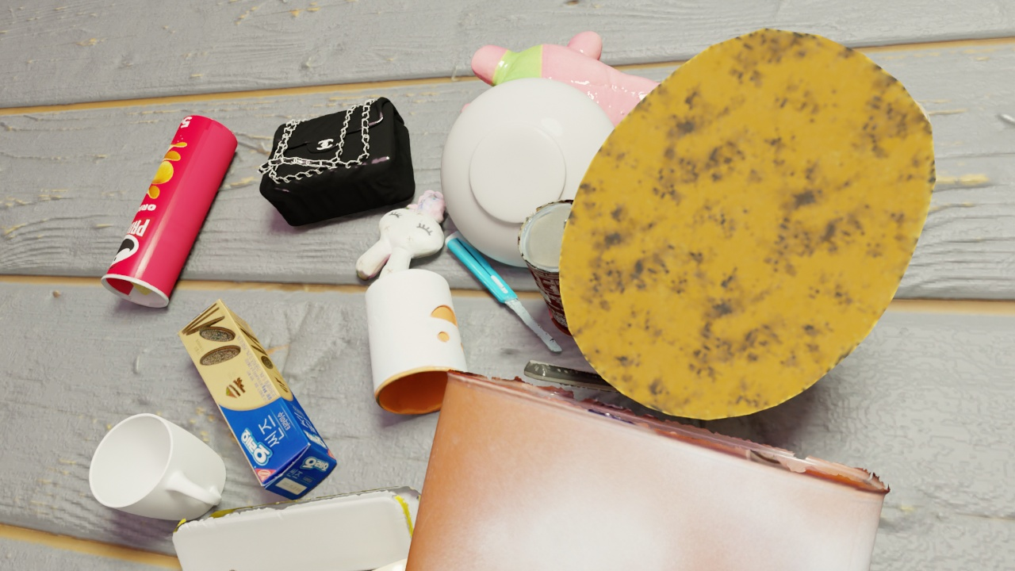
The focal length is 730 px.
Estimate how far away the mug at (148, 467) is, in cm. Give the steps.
Edges: (89, 468), (225, 468)
Physical span parallel to the image plane ≈ 12.1 cm
Span in pixels = 225 − 89 = 136 px
Depth = focal length × physical span ÷ span in pixels = 730 × 12.1 ÷ 136 = 64.9 cm
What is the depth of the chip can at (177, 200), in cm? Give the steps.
Edges: (220, 123), (130, 300)
Physical span parallel to the image plane ≈ 22.7 cm
Span in pixels = √((220 − 130)² + (300 − 123)²) = 199 px
Depth = focal length × physical span ÷ span in pixels = 730 × 22.7 ÷ 199 = 83.3 cm
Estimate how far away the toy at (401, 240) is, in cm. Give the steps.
Edges: (355, 265), (444, 214)
Physical span parallel to the image plane ≈ 10.4 cm
Span in pixels = √((444 − 355)² + (265 − 214)²) = 103 px
Depth = focal length × physical span ÷ span in pixels = 730 × 10.4 ÷ 103 = 73.7 cm
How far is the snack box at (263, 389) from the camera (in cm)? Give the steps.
Edges: (197, 315), (309, 492)
Physical span parallel to the image plane ≈ 19.7 cm
Span in pixels = √((309 − 197)² + (492 − 315)²) = 209 px
Depth = focal length × physical span ÷ span in pixels = 730 × 19.7 ÷ 209 = 68.8 cm
